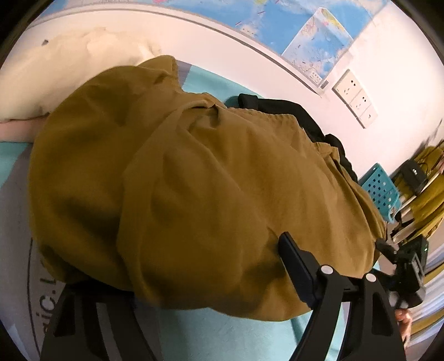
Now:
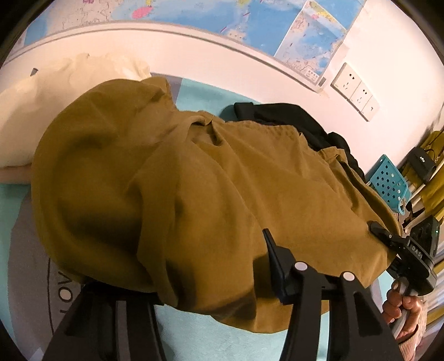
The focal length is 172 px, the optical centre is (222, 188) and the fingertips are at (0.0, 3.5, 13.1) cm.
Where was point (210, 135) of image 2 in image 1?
[211, 117]
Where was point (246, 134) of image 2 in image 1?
[248, 120]
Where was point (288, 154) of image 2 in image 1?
[288, 143]
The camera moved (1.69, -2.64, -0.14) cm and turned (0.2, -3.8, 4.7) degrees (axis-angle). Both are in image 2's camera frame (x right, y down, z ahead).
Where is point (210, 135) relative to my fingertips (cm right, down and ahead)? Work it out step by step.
In image 1: (211, 117)
Lens distortion: too large to triangulate
Depth by eye ≈ 18.2 cm
Right of the camera ≈ -1.3 cm
Down from the camera ≈ -5.9 cm
Offset = (right, down, depth) - fingertips = (-1.3, -5.9, 18.2) - (0.0, 3.5, 13.1) = (-1.3, -9.4, 5.1) cm
Would the fingertips close on that exact spot? no
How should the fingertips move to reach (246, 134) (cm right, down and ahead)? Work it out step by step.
In image 1: (248, 120)
Lens distortion: too large to triangulate
Depth by eye ≈ 21.5 cm
Right of the camera ≈ 3.2 cm
Down from the camera ≈ -7.0 cm
Offset = (right, down, depth) - fingertips = (3.2, -7.0, 21.5) - (0.0, 3.5, 13.1) = (3.2, -10.5, 8.4) cm
Would the fingertips close on that exact spot? no
